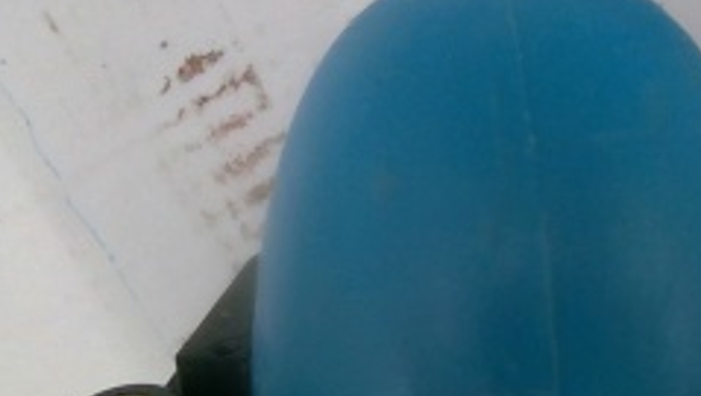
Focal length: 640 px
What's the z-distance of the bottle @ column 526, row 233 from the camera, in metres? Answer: Depth: 0.069 m.
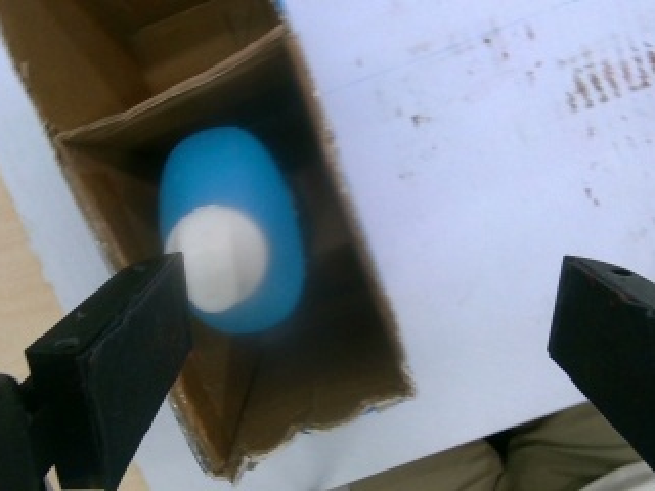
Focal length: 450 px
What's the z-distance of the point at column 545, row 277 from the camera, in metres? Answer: Depth: 0.346 m.
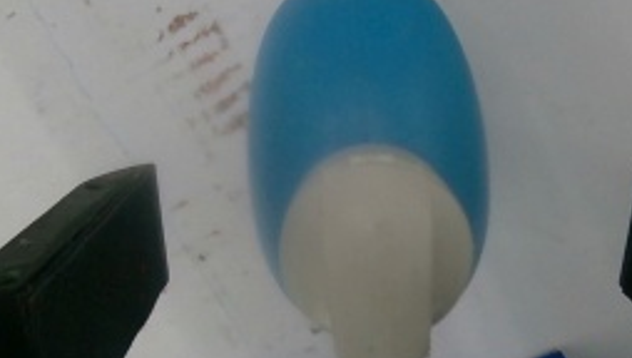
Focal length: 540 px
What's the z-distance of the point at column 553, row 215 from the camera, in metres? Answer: Depth: 0.283 m.
